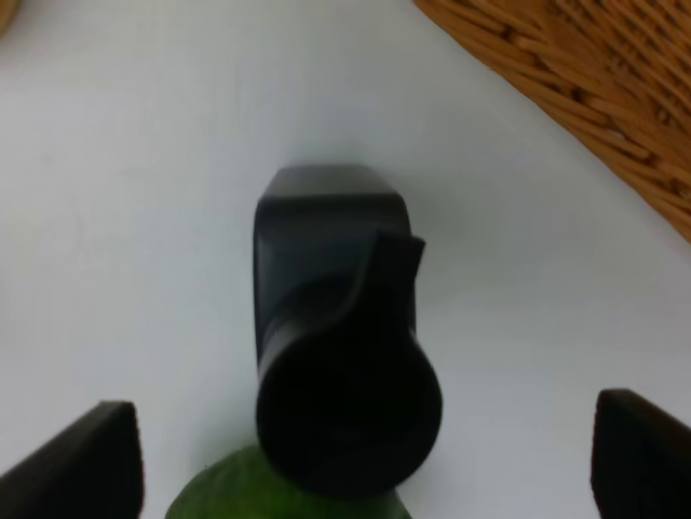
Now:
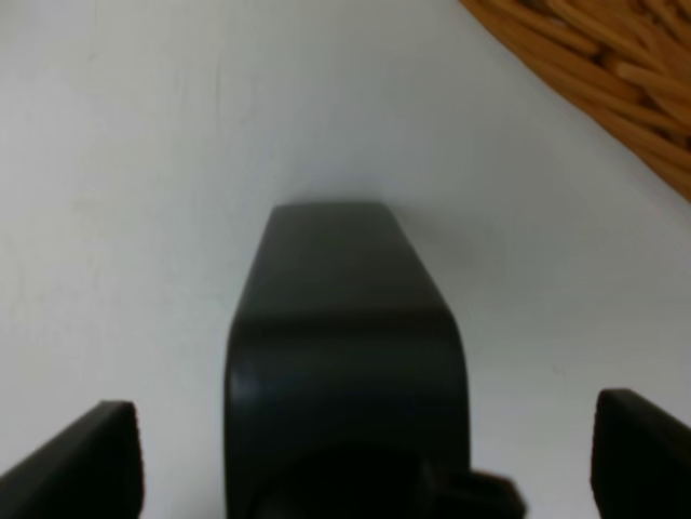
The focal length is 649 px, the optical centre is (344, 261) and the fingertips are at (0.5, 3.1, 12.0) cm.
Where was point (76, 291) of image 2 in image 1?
[118, 239]
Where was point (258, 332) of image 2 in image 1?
[274, 209]
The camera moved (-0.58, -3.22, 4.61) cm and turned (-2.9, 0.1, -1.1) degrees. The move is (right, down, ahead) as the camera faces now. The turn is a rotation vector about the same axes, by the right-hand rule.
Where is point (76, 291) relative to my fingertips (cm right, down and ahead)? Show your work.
Match in image 1: (118, 239)
Lens distortion: small
Without the rotation = (118, 239) rotated by (2.9, -0.1, 1.1) degrees = (117, 202)
Parallax in y = 202 - 291 = -89 px
Pixels from centre = 202 - 261 = -59 px
Depth = (focal length * move down - pixels from centre * move ahead) / parallax = (649 * (-3.22) - (-59) * 4.61) / (-89) = (-2089.78 - (-271.99)) / (-89) = -1817.79 / (-89) = 20.4 cm
Right of the camera = (x - centre x) * depth / focal length = (76 - 344) * 20.4 / 649 = -8.4 cm
Down from the camera = (y - centre y) * depth / focal length = (291 - 261) * 20.4 / 649 = 0.9 cm
Offset = (right, down, depth) - fingertips = (-8.4, 0.9, 20.4) - (0.5, 3.1, 12.0) = (-8.9, -2.2, 8.4) cm
Between the fingers? no
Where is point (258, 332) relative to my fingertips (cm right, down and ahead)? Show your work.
Match in image 1: (274, 209)
Lens distortion: small
Without the rotation = (274, 209) rotated by (2.9, -0.1, 1.1) degrees = (274, 174)
Parallax in y = 174 - 332 = -158 px
Pixels from centre = 174 - 261 = -87 px
Depth = (focal length * move down - pixels from centre * move ahead) / parallax = (649 * (-3.22) - (-87) * 4.61) / (-158) = (-2089.78 - (-401.07)) / (-158) = -1688.71 / (-158) = 10.7 cm
Right of the camera = (x - centre x) * depth / focal length = (258 - 344) * 10.7 / 649 = -1.4 cm
Down from the camera = (y - centre y) * depth / focal length = (332 - 261) * 10.7 / 649 = 1.2 cm
Offset = (right, down, depth) - fingertips = (-1.4, 1.2, 10.7) - (0.5, 3.1, 12.0) = (-1.9, -1.9, -1.3) cm
Between the fingers? no
